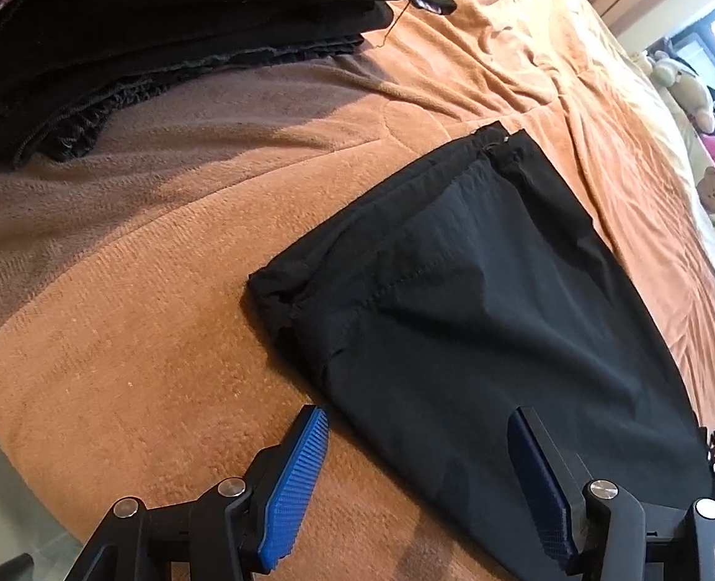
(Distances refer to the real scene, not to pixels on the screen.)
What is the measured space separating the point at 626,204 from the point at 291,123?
42.5cm

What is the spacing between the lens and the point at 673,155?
668mm

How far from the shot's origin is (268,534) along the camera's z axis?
6.3cm

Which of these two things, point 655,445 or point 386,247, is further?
point 655,445

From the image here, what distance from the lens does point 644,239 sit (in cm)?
38.3

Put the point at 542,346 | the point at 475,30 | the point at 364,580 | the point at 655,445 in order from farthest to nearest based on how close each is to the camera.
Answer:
1. the point at 475,30
2. the point at 655,445
3. the point at 542,346
4. the point at 364,580

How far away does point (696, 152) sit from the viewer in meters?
1.005

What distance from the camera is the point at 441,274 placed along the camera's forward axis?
150 millimetres

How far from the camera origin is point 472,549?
4.56 inches

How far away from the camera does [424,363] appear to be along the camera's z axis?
0.137 m

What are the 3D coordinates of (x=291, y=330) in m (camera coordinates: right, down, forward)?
(-0.021, 0.012, 0.118)

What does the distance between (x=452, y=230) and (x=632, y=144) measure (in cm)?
71.3

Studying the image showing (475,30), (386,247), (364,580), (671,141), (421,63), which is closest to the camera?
(364,580)

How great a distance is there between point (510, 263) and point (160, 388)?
173mm

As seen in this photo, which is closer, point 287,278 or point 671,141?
point 287,278

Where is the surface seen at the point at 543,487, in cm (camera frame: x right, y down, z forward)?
(4.3, 4.7, 7.4)

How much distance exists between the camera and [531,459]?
3.31 inches

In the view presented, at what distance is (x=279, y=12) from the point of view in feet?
0.458

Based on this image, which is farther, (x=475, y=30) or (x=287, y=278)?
(x=475, y=30)

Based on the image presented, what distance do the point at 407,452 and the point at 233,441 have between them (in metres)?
0.058

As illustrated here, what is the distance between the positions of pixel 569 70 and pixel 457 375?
0.739 m

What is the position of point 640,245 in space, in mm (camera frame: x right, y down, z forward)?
(345, -61, 372)

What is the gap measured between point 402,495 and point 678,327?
1.510 ft
